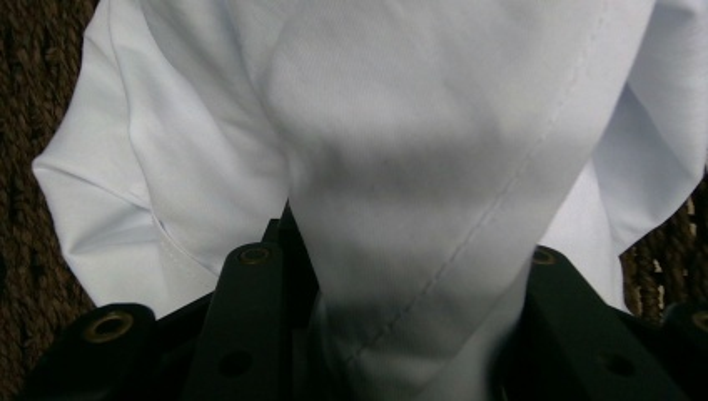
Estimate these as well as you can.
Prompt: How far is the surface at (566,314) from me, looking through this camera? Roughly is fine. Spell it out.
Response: six centimetres

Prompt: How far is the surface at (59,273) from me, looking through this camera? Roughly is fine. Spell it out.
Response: eleven centimetres

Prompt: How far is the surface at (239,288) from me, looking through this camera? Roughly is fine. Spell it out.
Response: seven centimetres

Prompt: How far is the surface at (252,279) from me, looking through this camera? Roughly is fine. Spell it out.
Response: seven centimetres

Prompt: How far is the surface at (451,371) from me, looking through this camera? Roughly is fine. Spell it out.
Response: six centimetres

